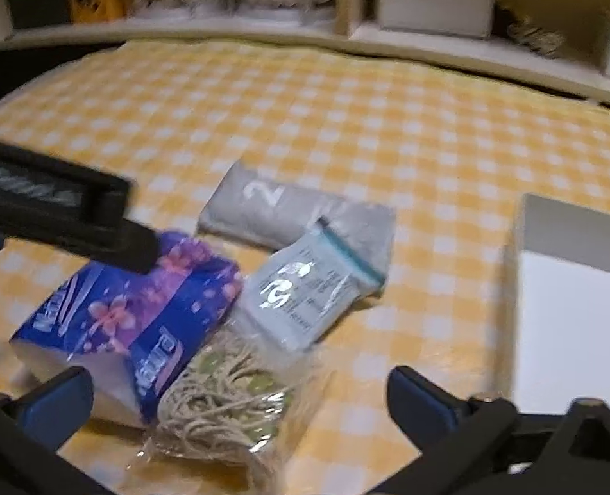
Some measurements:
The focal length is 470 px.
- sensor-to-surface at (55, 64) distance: 0.739 m
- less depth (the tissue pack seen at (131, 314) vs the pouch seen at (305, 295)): the tissue pack
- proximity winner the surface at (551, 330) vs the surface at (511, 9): the surface at (551, 330)
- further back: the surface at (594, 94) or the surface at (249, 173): the surface at (594, 94)
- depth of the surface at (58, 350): 0.206 m
